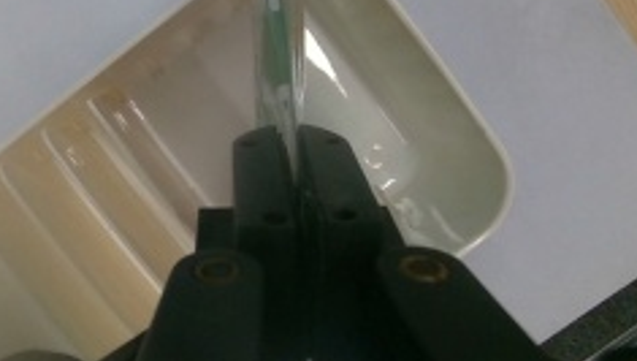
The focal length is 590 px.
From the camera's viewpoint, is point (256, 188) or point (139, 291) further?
point (139, 291)

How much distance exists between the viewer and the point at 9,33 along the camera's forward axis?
0.280 m

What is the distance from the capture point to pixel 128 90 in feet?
0.939

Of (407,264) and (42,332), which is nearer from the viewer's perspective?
(407,264)

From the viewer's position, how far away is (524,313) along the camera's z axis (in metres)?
0.346

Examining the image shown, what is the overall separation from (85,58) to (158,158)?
0.064m

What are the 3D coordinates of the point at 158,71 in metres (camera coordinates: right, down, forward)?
(-0.081, -0.055, 0.286)

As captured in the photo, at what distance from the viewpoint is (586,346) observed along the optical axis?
3.945 feet

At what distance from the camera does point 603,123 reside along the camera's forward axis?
1.081 ft

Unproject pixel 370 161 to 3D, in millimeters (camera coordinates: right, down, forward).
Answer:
(25, -10, 312)

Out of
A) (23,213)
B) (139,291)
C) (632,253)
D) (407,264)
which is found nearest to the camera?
(407,264)

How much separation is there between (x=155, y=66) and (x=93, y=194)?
0.242 feet

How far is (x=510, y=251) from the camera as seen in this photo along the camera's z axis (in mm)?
338

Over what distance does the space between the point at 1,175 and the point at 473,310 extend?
25.1cm

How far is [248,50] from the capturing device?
11.42 inches

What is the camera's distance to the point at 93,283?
11.92 inches

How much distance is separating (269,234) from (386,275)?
0.017m

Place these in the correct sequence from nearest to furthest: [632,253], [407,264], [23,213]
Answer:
1. [407,264]
2. [23,213]
3. [632,253]

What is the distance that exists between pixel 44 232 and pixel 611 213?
0.980 feet

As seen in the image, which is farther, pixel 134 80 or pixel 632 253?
pixel 632 253

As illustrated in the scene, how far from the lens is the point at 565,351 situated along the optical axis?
1200mm

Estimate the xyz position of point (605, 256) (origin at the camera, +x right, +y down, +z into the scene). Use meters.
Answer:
(0.152, 0.040, 0.344)
